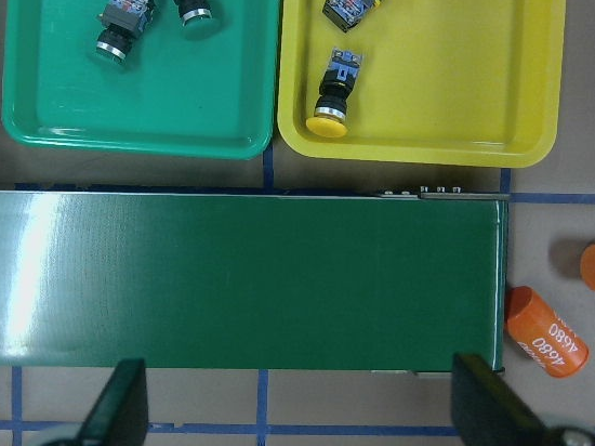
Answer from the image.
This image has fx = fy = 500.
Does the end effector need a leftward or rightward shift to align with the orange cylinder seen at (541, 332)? My answer: right.
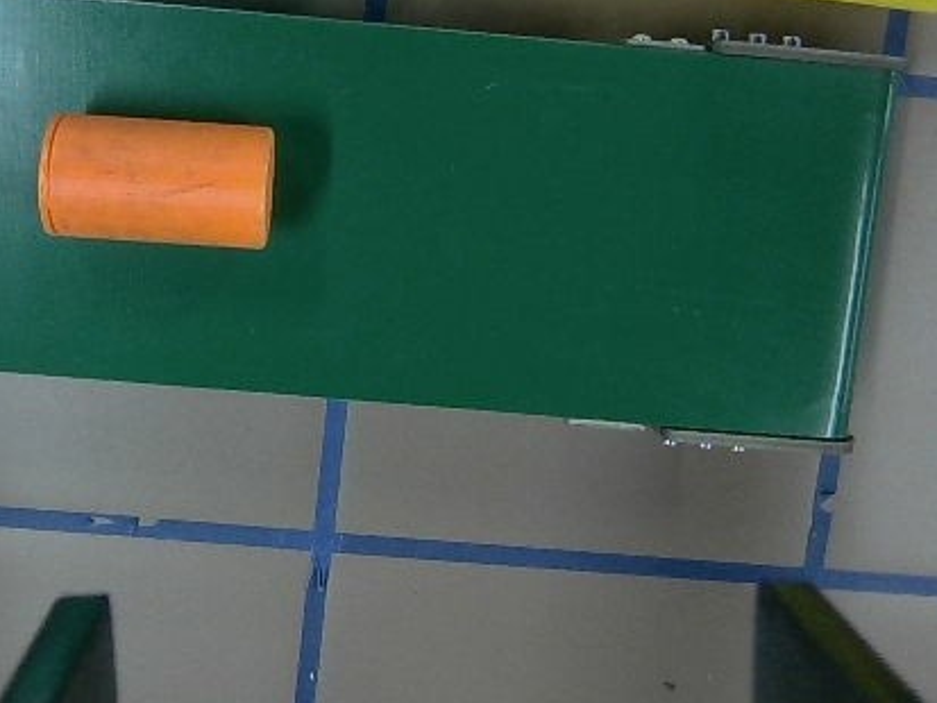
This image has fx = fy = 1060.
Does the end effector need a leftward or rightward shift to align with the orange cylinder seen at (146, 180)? My answer: left.
